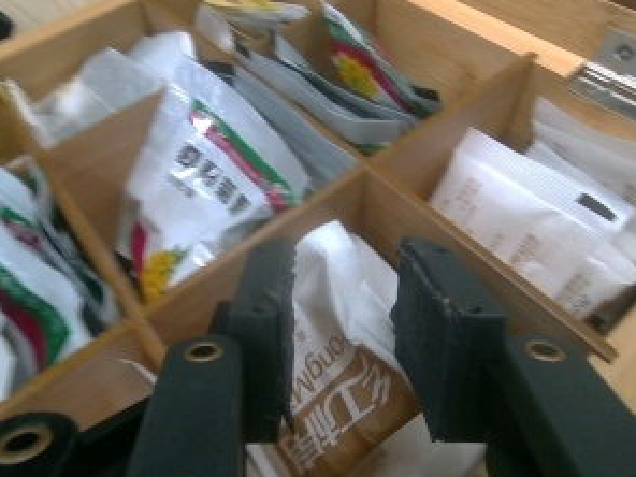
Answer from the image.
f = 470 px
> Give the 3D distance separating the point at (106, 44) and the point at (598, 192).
19.3 cm.
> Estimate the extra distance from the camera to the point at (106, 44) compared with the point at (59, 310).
8.0 cm.
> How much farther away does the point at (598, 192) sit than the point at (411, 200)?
2.4 cm.
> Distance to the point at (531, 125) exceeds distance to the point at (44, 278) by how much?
4.4 cm.
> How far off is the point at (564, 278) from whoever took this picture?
13.2 cm.
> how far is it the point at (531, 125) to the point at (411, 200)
6.7 cm.
